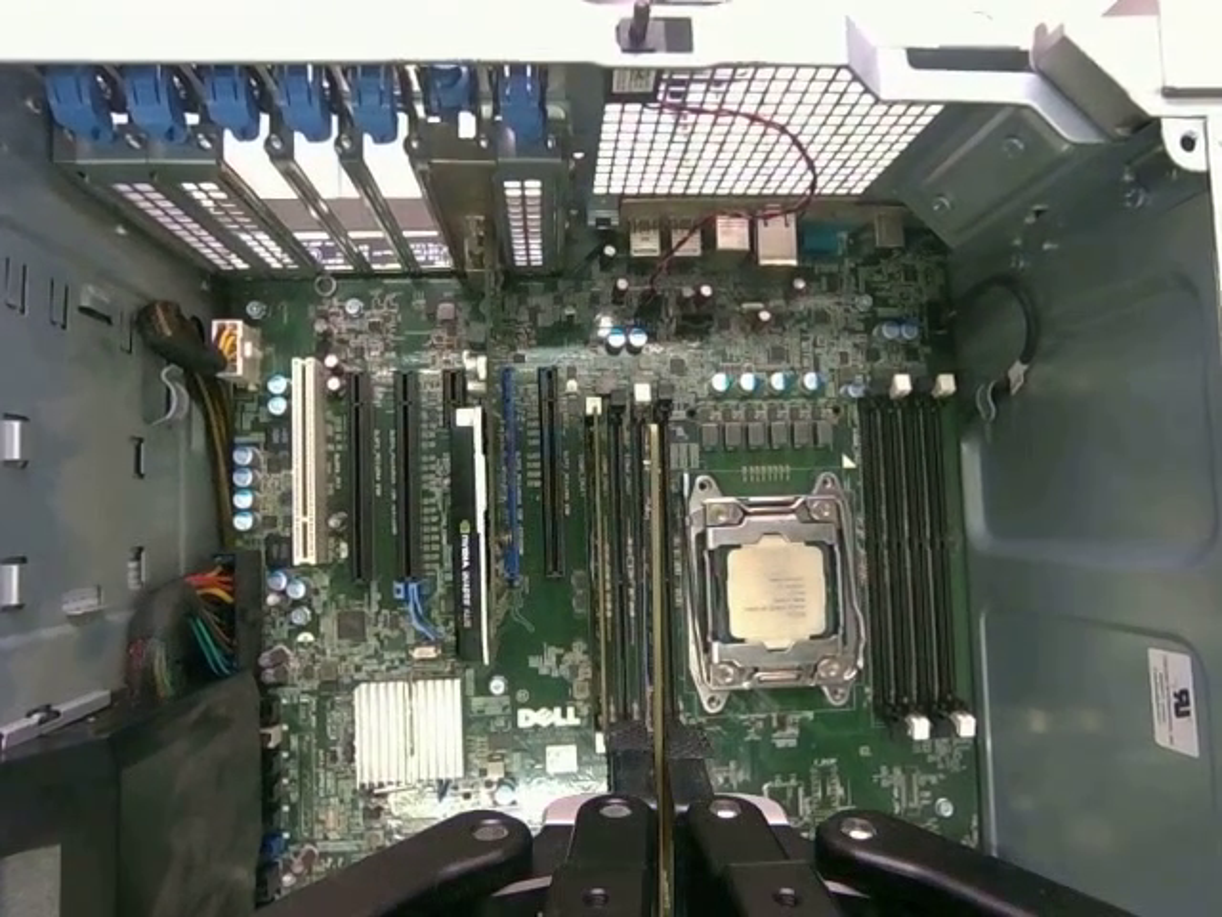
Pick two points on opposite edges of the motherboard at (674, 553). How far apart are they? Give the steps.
Real size ~ 30.3 cm
Edges: (268, 582), (961, 533)
Size in pixels = sqrt((961 - 268)**2 + (582 - 533)**2) = 695 px
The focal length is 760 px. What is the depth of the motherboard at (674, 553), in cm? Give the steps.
Depth = focal length * real size / size in pixels = 760 * 30.3 / 695 = 33.1 cm
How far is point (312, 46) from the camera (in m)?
0.182
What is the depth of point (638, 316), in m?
0.338
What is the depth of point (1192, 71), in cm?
20.0
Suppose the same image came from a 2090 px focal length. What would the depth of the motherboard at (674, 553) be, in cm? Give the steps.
Depth = focal length * real size / size in pixels = 2090 * 30.3 / 695 = 91.1 cm
